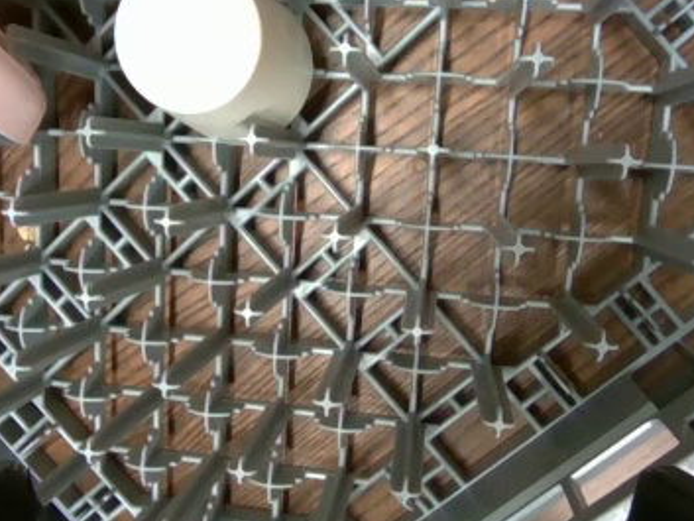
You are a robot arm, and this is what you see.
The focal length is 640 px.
**Point [248, 203] is how far from the camera? Answer in a sentence.**
It's about 35.3 centimetres away.

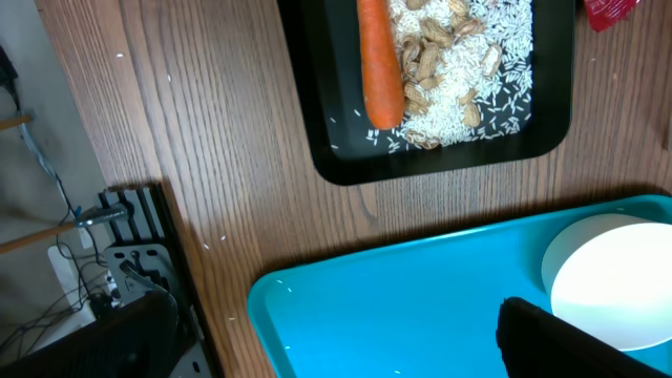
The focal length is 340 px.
**Point [424, 189] is how far from the camera? Answer in a sentence.**
It's about 30.7 centimetres away.

